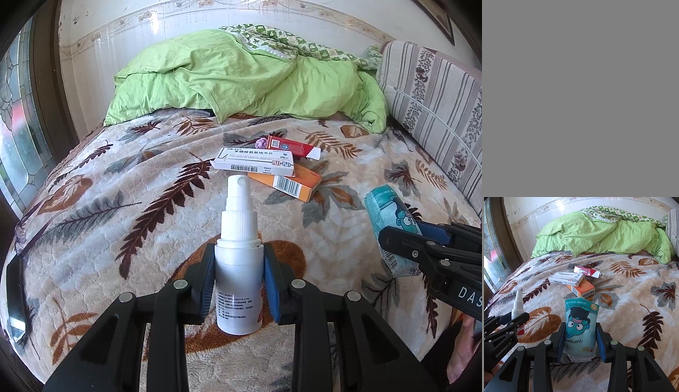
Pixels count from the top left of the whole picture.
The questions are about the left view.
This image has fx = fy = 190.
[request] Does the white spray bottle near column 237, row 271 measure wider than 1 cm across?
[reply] Yes.
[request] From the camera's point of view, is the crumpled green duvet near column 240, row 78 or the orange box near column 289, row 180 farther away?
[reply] The crumpled green duvet.
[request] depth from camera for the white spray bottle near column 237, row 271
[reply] ~9.4 cm.
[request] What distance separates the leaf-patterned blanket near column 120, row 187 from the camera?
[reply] ~24.8 cm.
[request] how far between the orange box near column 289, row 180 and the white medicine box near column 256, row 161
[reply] ~5.2 cm.
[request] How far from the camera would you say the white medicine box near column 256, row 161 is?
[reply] ~24.9 cm.
